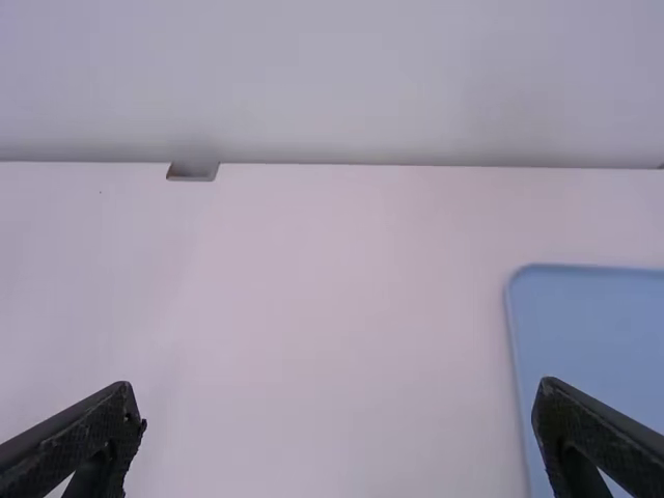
What's the z-distance of the spot at pixel 73,239 from the camera? Reply in plain English.
=> Looks like 0.461m.
Would you say the spot at pixel 457,383 or the spot at pixel 98,265 is farther from the camera? Reply in plain English.
=> The spot at pixel 98,265 lies farther out.
How far is the spot at pixel 174,452 from where the picture was taken? Reply in plain English.
=> It's about 0.328m away.
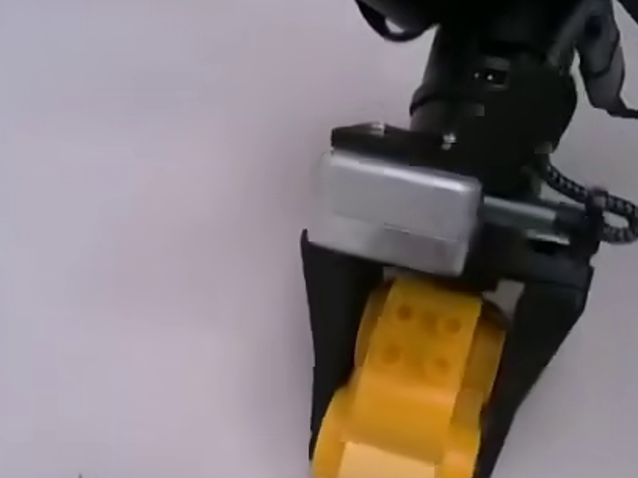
What's the z-distance of the spot at pixel 121,228 from the camera? Reply in plain English.
=> Looks like 0.310m.
Would you say the spot at pixel 351,467 or the spot at pixel 173,350 is farther from the camera? Reply in plain English.
=> The spot at pixel 173,350 lies farther out.
How far is the spot at pixel 378,110 from where the picture was taken? Reply in plain English.
=> It's about 0.351m away.
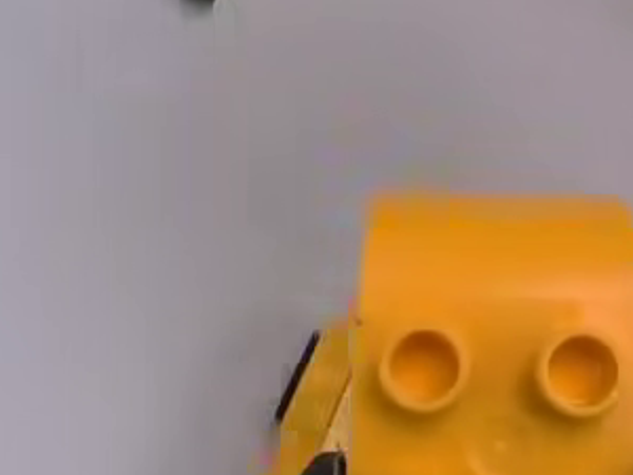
What's the z-distance of the spot at pixel 190,216 from the camera? Reply in plain English.
=> Looks like 0.277m.
Would you say the spot at pixel 34,307 or the spot at pixel 429,408 is farther from the camera? Reply in plain English.
=> The spot at pixel 34,307 lies farther out.
How far is the spot at pixel 252,36 from where the picture was taken? Reply in plain English.
=> It's about 0.321m away.
